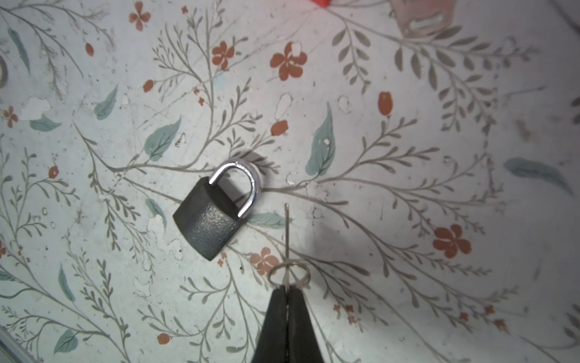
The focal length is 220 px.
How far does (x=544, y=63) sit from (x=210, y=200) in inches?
5.74

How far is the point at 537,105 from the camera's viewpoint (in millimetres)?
84

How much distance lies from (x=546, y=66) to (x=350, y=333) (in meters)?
0.133

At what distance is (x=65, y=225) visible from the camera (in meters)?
0.157

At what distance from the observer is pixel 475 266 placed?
0.096 metres

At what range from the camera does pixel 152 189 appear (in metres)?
0.134

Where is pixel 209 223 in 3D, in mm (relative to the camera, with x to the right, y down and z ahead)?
(-41, 20, 111)

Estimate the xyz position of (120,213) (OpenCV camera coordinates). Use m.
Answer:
(-0.110, 0.020, 0.142)

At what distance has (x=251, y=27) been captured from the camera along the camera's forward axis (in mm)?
107

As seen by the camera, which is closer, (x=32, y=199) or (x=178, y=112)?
(x=178, y=112)

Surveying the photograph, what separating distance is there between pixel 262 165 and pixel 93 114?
0.389 ft

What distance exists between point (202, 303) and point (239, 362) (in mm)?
39

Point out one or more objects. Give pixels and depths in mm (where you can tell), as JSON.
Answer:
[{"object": "table", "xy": [418, 189], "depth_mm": 97}, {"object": "key", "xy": [286, 233], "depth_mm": 115}, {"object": "ring", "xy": [289, 274]}]

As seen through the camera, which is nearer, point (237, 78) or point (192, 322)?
point (237, 78)

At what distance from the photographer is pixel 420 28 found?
0.090 metres

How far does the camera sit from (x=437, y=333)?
0.103 meters

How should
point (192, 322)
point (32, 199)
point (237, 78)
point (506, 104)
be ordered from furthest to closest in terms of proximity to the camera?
point (32, 199) > point (192, 322) > point (237, 78) > point (506, 104)

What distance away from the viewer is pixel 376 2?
9.2 centimetres
